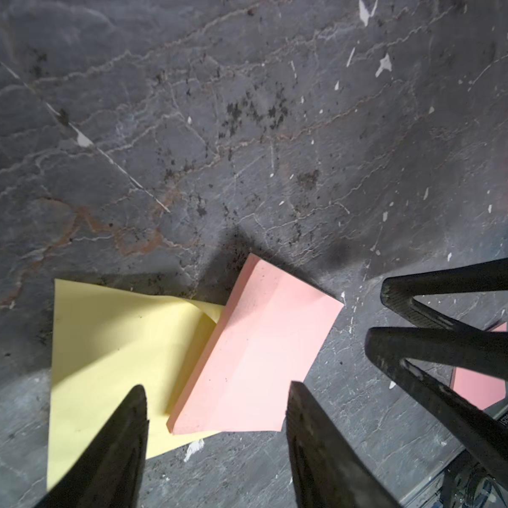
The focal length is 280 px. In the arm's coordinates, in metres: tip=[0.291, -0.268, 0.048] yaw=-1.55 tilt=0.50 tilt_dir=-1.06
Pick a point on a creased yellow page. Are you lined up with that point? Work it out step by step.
Creased yellow page: pixel (127, 339)
Going straight down, the gripper lands at: (193, 363)
Offset right in the image ≈ -0.024 m
Offset up in the image ≈ 0.012 m
Image right, in the arm's axes = (cos(yaw), sin(yaw)) = (cos(-1.55), sin(-1.55)) = (0.021, -1.000)
Image up, in the arm's axes = (-sin(yaw), cos(yaw)) = (1.000, 0.021)
Move = offset right × image right + offset up × image up = -0.024 × (0.021, -1.000) + 0.012 × (1.000, 0.021) = (0.011, 0.024) m
New position = tip + move = (0.291, -0.268) + (0.011, 0.024) = (0.302, -0.244) m
Distance to move = √(0.011² + 0.024²) = 0.026 m
Lined up (within 0.02 m)? 0.026 ≥ 0.02, so no
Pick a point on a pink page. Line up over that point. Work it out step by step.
Pink page: pixel (279, 316)
Going straight down, the gripper lands at: (193, 363)
Offset right in the image ≈ 0.040 m
Offset up in the image ≈ 0.011 m
Image right, in the arm's axes = (cos(yaw), sin(yaw)) = (cos(-1.55), sin(-1.55)) = (0.021, -1.000)
Image up, in the arm's axes = (-sin(yaw), cos(yaw)) = (1.000, 0.021)
Move = offset right × image right + offset up × image up = 0.040 × (0.021, -1.000) + 0.011 × (1.000, 0.021) = (0.012, -0.040) m
New position = tip + move = (0.291, -0.268) + (0.012, -0.040) = (0.303, -0.308) m
Distance to move = √(0.012² + (-0.040)²) = 0.042 m
Lined up before moving (within 0.02 m)? 0.042 ≥ 0.02, so no
